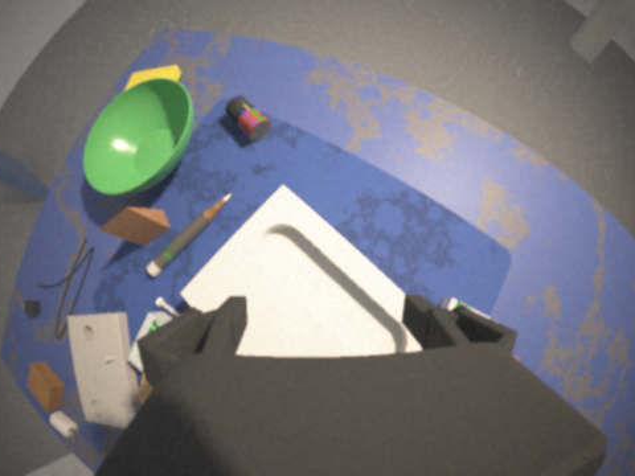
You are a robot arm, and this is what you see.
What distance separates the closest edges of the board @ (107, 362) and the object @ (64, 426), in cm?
5.1
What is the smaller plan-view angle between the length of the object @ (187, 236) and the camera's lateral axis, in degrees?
43
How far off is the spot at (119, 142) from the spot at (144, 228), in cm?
16.9
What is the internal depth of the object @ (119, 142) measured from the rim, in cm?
6.5
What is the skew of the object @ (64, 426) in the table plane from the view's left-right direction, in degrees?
14
